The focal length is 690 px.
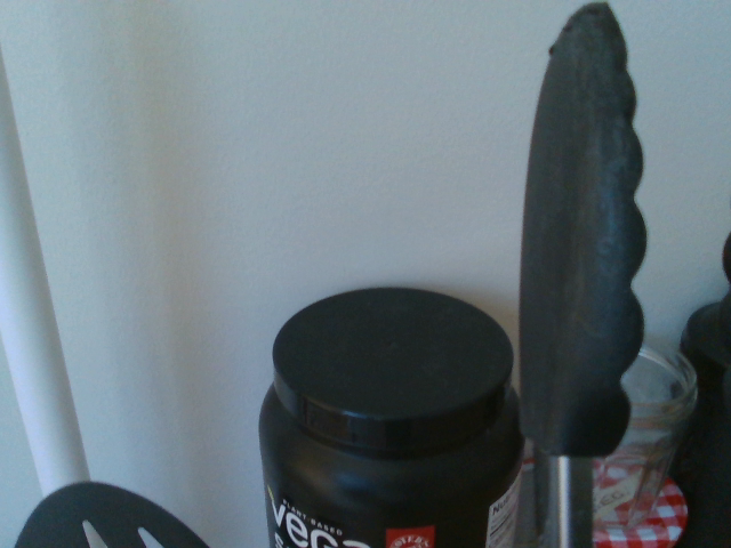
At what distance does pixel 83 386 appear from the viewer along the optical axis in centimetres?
37.3

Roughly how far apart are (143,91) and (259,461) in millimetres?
227

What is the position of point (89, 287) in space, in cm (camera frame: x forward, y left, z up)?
(34.7, 13.7, -0.6)

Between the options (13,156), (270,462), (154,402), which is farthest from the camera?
(154,402)

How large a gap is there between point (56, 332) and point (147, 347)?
0.084 meters

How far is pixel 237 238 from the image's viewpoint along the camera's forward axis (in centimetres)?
34.9

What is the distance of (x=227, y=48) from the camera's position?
1.004 ft

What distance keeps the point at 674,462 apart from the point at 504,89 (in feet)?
0.867

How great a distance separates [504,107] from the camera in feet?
1.128

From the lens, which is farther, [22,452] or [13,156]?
[22,452]

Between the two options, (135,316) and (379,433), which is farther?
(135,316)

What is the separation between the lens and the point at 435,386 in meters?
0.295

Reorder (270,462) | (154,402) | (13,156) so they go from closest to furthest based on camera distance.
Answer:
(13,156), (270,462), (154,402)

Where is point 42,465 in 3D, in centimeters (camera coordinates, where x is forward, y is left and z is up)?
(30.6, 14.1, -8.3)

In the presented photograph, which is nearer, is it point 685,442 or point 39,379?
point 39,379

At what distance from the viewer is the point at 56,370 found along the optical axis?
290 millimetres

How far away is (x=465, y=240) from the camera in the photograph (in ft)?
1.231

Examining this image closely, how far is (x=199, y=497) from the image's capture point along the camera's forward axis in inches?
16.75

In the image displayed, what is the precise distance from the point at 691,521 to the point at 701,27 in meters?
0.288

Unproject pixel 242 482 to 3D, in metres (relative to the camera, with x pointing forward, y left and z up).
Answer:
(0.426, 0.075, -0.127)

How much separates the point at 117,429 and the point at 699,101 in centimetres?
36.1

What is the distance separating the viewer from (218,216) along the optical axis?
34.2 centimetres

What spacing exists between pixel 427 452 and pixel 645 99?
0.213 m
